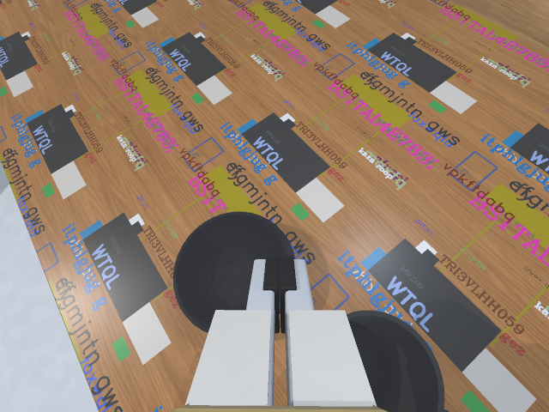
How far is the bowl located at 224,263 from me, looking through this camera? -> 29.3 centimeters
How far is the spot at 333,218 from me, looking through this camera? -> 30.7 centimeters
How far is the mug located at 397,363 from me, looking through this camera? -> 21.9 centimeters
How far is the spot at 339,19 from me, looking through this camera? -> 43.7 centimeters
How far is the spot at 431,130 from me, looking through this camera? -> 34.2 centimeters
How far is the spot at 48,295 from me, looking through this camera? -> 111.4 centimeters
